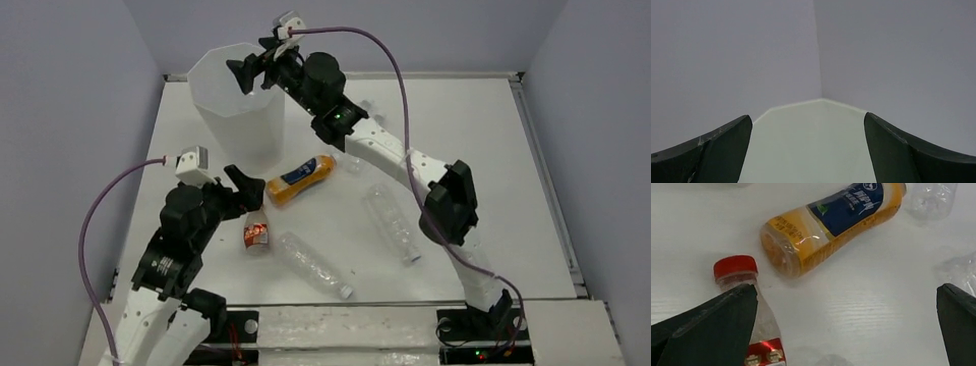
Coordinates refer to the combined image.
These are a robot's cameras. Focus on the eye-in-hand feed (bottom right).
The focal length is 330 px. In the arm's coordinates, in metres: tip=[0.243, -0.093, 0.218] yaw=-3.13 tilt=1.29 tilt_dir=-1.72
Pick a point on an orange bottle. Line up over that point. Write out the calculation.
Orange bottle: at (832, 222)
Where the gripper would land: (765, 330)
Offset right in the picture ~ 0.055 m
Offset up in the picture ~ 0.111 m
Picture right, in the arm's axes = (cos(yaw), sin(yaw)) = (cos(-3.13), sin(-3.13)) = (-1.000, -0.012)
Picture up, in the arm's axes = (-sin(yaw), cos(yaw)) = (0.012, -1.000)
Move = offset right * picture right + offset up * picture up = 0.055 * (-1.000, -0.012) + 0.111 * (0.012, -1.000) = (-0.054, -0.112) m
New position = tip + move = (0.243, -0.093) + (-0.054, -0.112) = (0.189, -0.205) m
Distance to move = sqrt((-0.054)**2 + (-0.112)**2) = 0.124 m
Already lined up (within 0.02 m)? 0.124 >= 0.02, so no
